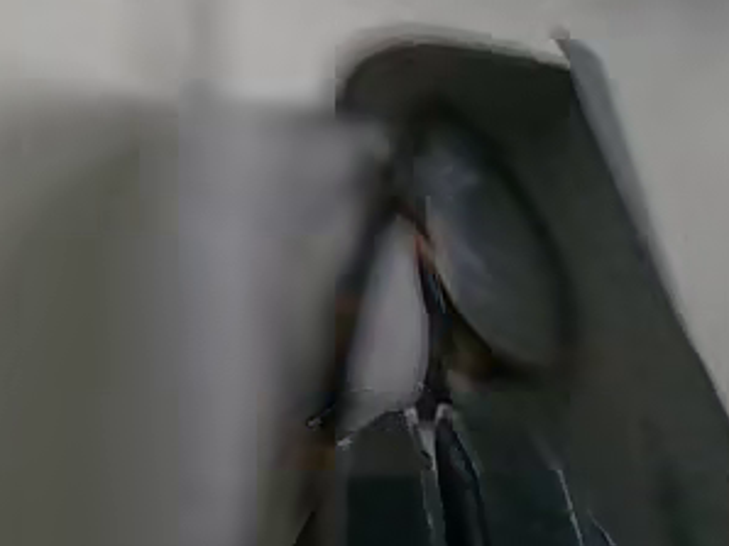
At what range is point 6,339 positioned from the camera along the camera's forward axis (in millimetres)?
154

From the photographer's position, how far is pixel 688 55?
256mm

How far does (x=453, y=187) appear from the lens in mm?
162

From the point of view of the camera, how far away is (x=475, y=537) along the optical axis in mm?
68

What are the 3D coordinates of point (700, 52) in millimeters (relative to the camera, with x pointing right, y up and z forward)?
(87, 57, 258)

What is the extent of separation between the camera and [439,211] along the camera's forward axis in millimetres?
159

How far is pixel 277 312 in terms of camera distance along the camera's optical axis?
0.551ft

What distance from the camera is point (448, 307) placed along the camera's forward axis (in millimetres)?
150

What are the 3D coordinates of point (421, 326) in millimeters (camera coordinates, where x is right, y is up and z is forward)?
(9, -9, 156)

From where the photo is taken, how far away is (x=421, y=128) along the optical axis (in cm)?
17.2

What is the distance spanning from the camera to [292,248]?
17.7cm

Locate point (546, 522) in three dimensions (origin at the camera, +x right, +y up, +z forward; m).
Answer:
(0.013, -0.018, 0.070)
